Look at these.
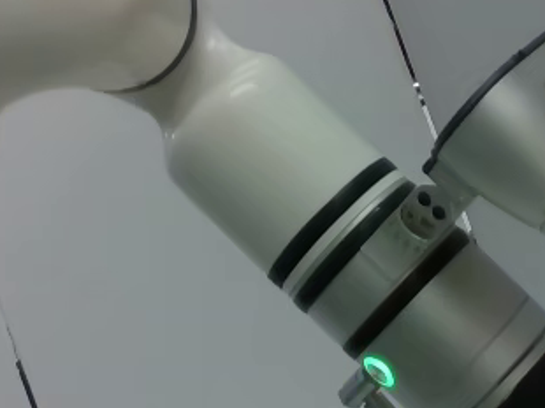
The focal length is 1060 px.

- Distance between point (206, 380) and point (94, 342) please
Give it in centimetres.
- 9.4 centimetres
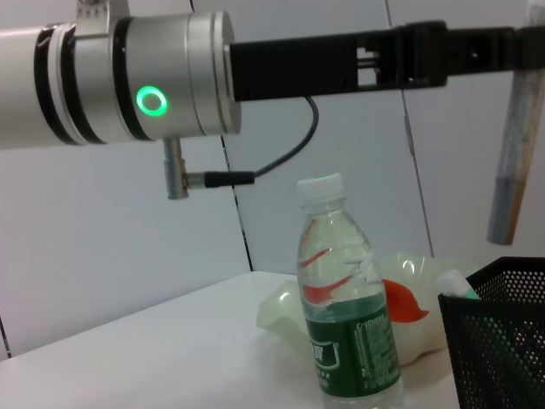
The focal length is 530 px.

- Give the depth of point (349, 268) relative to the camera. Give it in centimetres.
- 35.1 centimetres
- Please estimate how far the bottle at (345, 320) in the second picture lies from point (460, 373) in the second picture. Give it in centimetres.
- 9.0 centimetres
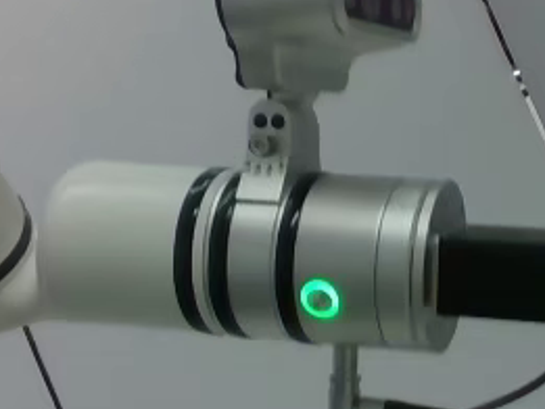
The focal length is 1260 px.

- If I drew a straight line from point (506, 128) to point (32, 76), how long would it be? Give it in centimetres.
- 34.0 centimetres
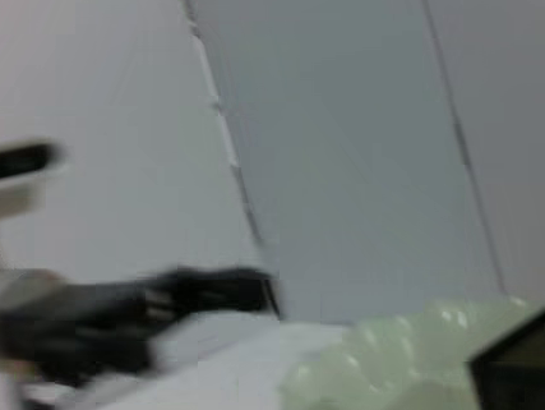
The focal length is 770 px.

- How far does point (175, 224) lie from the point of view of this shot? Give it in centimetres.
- 99.3 centimetres
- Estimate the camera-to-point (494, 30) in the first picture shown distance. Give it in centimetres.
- 84.4 centimetres
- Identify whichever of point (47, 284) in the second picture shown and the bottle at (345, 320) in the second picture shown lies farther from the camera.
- point (47, 284) in the second picture shown
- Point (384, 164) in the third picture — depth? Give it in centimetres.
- 91.8 centimetres
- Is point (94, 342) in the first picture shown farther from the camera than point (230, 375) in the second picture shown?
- yes
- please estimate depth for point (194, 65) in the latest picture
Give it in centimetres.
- 101.7 centimetres
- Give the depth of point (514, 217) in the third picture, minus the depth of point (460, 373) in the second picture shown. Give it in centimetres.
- 64.4 centimetres
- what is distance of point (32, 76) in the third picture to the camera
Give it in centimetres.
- 89.6 centimetres
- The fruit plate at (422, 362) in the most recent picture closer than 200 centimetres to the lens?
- yes
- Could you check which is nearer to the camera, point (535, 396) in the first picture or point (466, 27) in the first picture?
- point (535, 396) in the first picture
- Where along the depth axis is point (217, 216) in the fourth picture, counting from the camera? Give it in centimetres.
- 101.9 centimetres
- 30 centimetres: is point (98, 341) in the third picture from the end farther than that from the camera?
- yes
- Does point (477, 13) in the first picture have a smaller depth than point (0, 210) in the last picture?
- no
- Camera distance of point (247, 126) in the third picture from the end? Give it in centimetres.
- 85.9 centimetres
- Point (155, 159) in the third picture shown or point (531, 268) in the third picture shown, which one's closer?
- point (531, 268) in the third picture shown
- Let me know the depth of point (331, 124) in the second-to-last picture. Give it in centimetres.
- 91.9 centimetres
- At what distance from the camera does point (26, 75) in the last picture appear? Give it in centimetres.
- 92.7 centimetres
